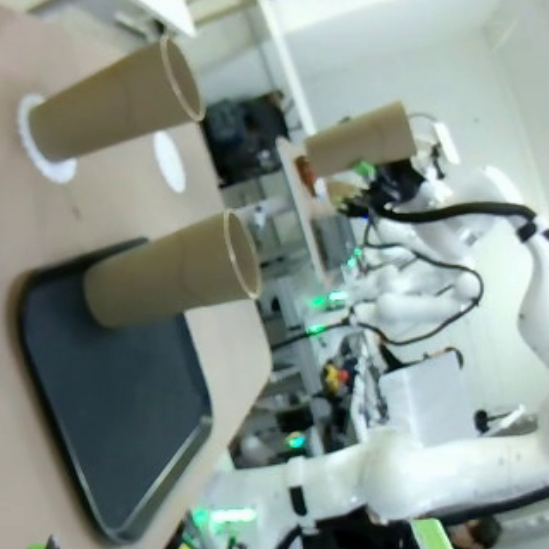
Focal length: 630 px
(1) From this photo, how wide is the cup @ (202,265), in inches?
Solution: 2.8 inches
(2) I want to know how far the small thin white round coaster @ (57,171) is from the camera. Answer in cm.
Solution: 62.4 centimetres
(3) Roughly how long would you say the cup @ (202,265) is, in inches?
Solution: 6.8 inches
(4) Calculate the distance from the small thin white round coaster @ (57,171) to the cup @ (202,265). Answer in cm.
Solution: 19.3 centimetres
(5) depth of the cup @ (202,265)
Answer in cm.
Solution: 55.6 centimetres
